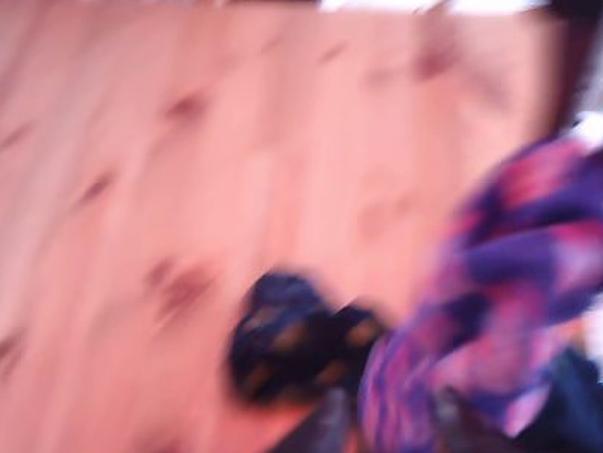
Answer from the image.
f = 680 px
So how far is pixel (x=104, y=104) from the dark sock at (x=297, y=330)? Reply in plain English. Around 0.319 m, point to point.
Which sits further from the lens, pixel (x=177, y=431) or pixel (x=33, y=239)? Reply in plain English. The farther one is pixel (x=33, y=239).
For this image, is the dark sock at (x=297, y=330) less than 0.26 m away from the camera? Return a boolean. False
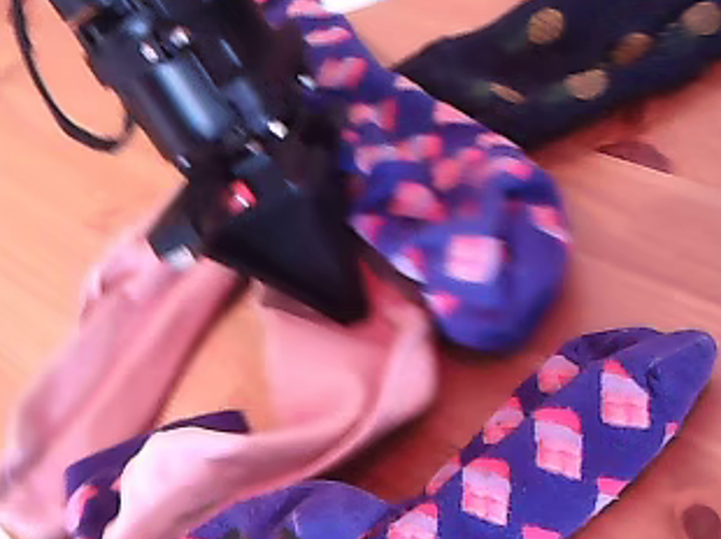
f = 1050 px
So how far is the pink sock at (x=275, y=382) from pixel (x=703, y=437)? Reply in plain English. Around 0.150 m, point to point.
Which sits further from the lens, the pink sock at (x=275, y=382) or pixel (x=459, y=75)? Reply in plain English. The farther one is pixel (x=459, y=75).
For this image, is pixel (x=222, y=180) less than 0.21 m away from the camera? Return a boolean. False
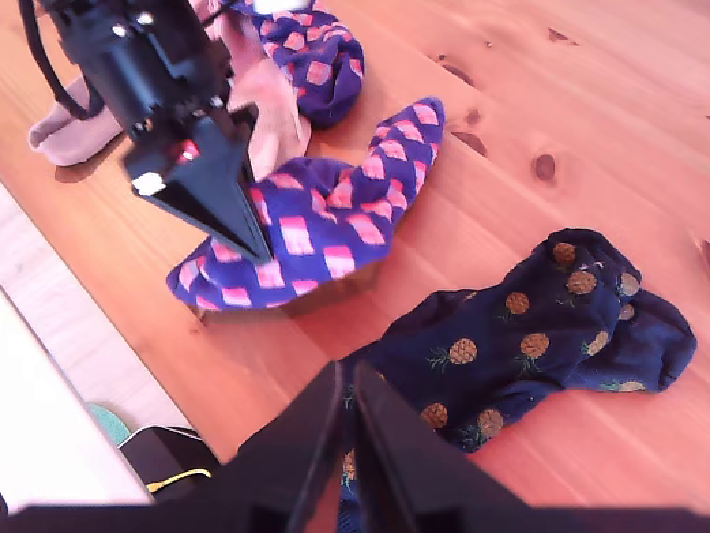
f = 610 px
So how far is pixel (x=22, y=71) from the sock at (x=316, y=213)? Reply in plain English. Around 0.346 m, point to point.
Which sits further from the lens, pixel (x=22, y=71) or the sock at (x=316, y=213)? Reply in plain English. The farther one is pixel (x=22, y=71).
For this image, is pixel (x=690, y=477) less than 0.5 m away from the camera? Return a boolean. True
